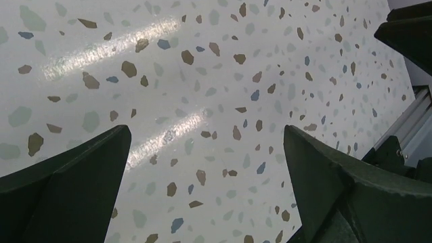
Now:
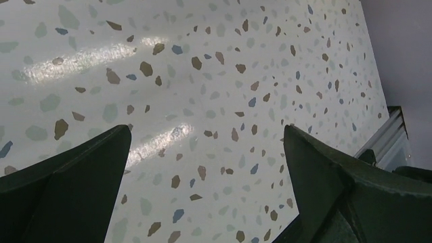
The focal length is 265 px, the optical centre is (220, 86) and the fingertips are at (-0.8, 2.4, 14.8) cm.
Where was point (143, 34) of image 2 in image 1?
[123, 30]
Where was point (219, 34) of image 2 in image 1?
[212, 23]
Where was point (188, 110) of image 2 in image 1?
[181, 111]
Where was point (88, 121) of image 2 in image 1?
[66, 132]
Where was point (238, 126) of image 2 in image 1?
[239, 123]
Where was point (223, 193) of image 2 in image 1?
[227, 197]
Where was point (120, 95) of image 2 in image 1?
[101, 101]
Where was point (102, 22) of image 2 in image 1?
[73, 21]
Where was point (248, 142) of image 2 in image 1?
[253, 139]
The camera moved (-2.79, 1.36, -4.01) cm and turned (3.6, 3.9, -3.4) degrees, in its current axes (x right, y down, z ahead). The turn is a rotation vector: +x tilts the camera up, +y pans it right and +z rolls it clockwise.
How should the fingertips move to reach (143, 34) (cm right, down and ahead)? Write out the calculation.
Same point in image 1: (123, 30)
Lens distortion: small
Without the rotation = (123, 30) rotated by (-3.6, -3.9, 3.4) degrees = (106, 40)
Shift in x = 106 - 143 = -37 px
Pixels from centre = 106 - 220 = -114 px
Depth = (focal length * move right - pixels from centre * move ahead) / shift = (265 * (-2.79) - (-114) * (-4.01)) / (-37) = (-739.35 - 457.14) / (-37) = -1196.49 / (-37) = 32.3 cm
Right of the camera = (x - centre x) * depth / focal length = (143 - 220) * 32.3 / 265 = -9.4 cm
Down from the camera = (y - centre y) * depth / focal length = (34 - 86) * 32.3 / 265 = -6.3 cm
Offset = (right, down, depth) - fingertips = (-9.4, -6.3, 32.3) - (-0.8, 2.4, 14.8) = (-8.6, -8.7, 17.5) cm
Between the fingers? no
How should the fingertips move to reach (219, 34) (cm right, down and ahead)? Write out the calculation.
Same point in image 1: (212, 23)
Lens distortion: small
Without the rotation = (212, 23) rotated by (-3.6, -3.9, 3.4) degrees = (197, 39)
Shift in x = 197 - 219 = -22 px
Pixels from centre = 197 - 220 = -23 px
Depth = (focal length * move right - pixels from centre * move ahead) / shift = (265 * (-2.79) - (-23) * (-4.01)) / (-22) = (-739.35 - 92.23) / (-22) = -831.58 / (-22) = 37.8 cm
Right of the camera = (x - centre x) * depth / focal length = (219 - 220) * 37.8 / 265 = -0.1 cm
Down from the camera = (y - centre y) * depth / focal length = (34 - 86) * 37.8 / 265 = -7.4 cm
Offset = (right, down, depth) - fingertips = (-0.1, -7.4, 37.8) - (-0.8, 2.4, 14.8) = (0.7, -9.8, 23.0) cm
Between the fingers? no
